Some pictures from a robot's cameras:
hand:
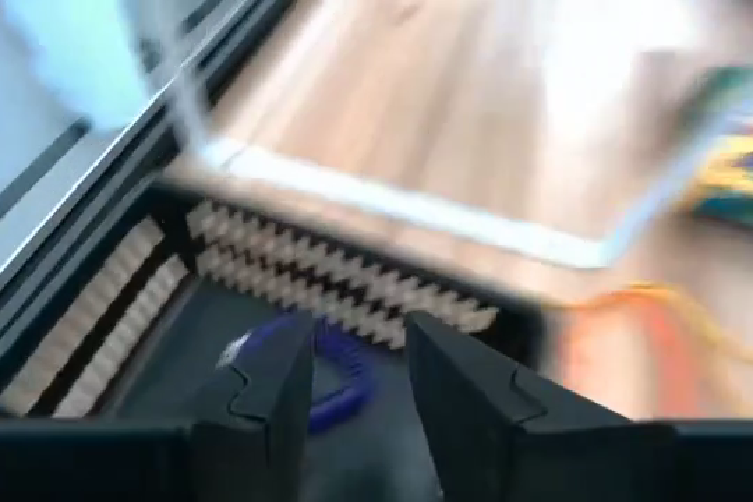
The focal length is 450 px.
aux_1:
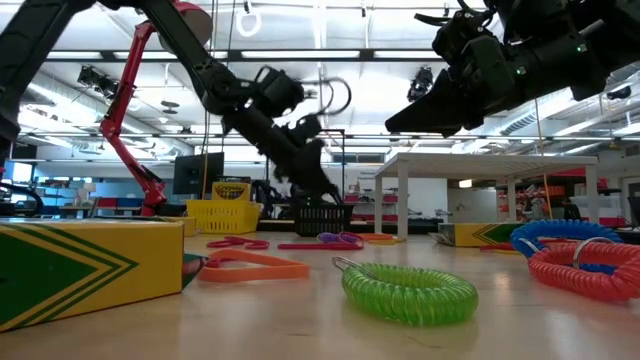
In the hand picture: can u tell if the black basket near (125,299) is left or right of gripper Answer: left
